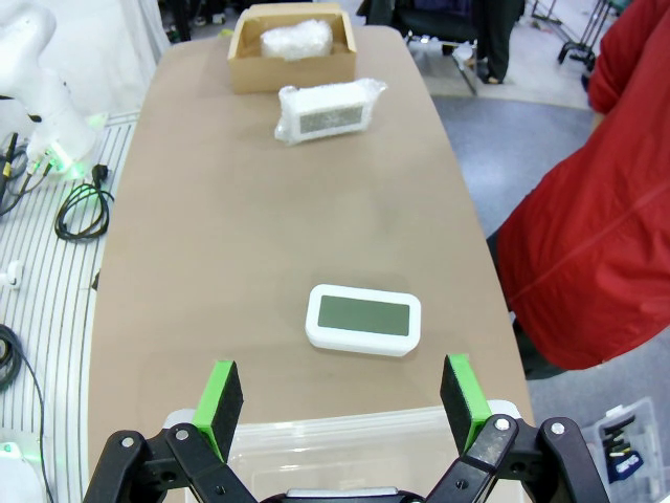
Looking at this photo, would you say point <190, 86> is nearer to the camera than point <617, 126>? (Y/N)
N.
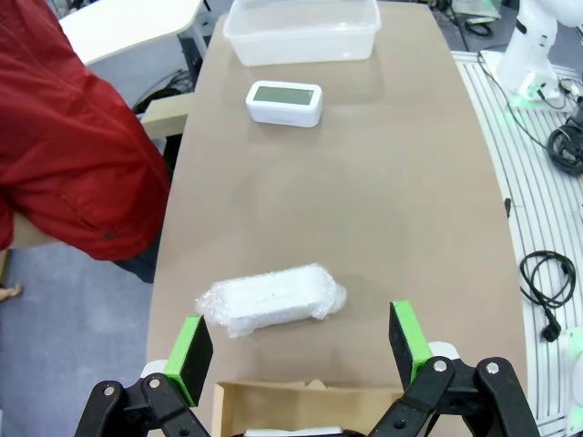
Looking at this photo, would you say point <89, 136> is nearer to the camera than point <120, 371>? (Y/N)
Y.
